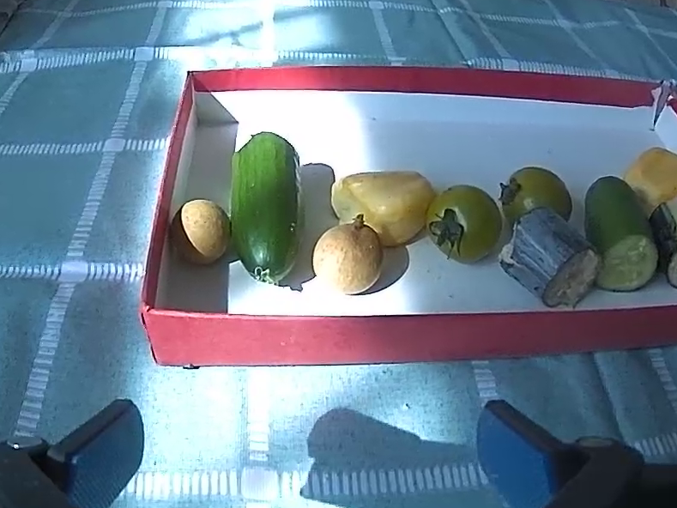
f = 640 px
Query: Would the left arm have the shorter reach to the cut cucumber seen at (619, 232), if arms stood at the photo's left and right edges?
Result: no
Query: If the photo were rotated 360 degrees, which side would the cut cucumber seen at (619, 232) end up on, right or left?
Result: right
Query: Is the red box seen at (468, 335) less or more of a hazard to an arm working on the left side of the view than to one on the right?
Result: less
